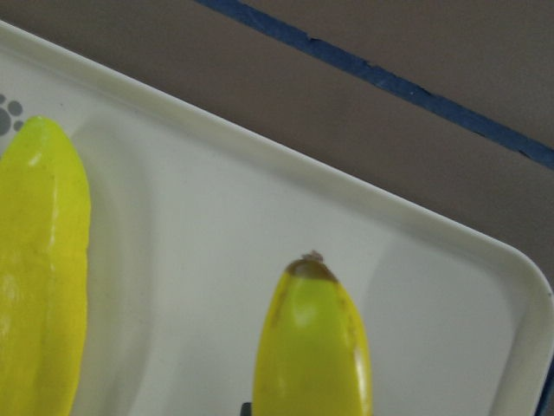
Seen from the camera, point (358,202) lies at a depth of 187 mm.
Looking through the camera, point (358,104) is about 196 mm away.
Point (432,325) is at a depth of 183 mm.
